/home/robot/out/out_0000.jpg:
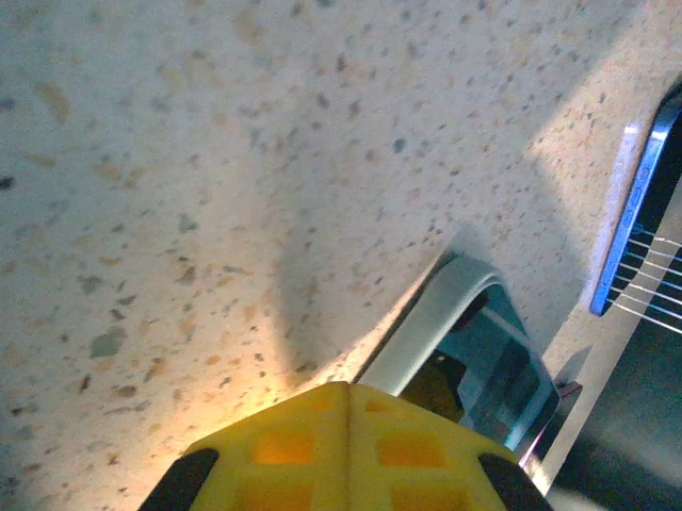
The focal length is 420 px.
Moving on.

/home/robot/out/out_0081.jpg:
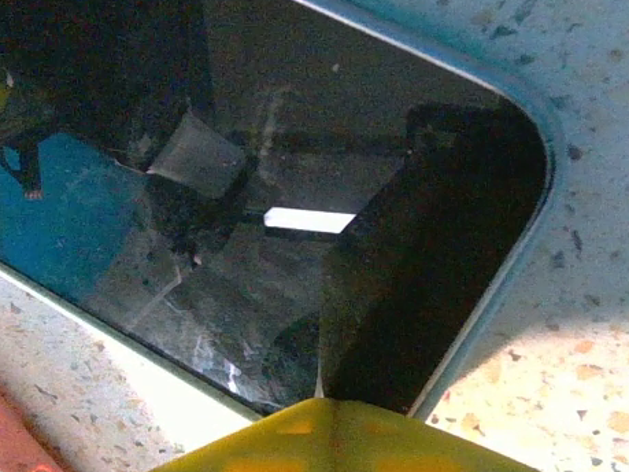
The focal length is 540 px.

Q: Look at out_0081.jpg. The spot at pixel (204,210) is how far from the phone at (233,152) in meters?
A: About 0.013 m, straight-line.
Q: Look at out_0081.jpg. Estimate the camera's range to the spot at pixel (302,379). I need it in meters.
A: 0.099 m or so.
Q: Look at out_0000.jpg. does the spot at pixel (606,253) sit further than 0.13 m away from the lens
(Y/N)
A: Y
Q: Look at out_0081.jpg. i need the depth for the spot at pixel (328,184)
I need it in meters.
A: The spot at pixel (328,184) sits about 0.084 m away.
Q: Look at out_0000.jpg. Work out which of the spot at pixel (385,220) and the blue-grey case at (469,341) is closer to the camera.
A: Looks like the spot at pixel (385,220).
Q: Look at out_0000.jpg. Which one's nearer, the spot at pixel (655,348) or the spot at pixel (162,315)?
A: Pretty sure it's the spot at pixel (162,315).
